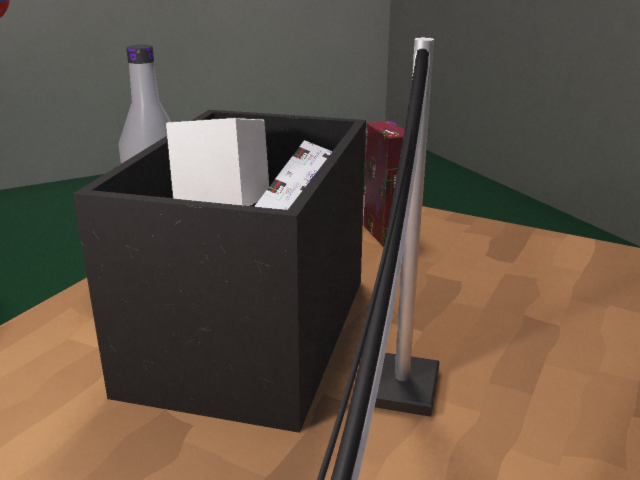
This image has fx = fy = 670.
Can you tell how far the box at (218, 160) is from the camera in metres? 0.629m
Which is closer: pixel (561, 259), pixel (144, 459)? pixel (144, 459)
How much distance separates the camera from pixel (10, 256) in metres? 2.974m
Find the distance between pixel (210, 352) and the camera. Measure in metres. 0.608m
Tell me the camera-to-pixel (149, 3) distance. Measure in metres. 3.724m
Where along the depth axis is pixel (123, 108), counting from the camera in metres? 3.876m
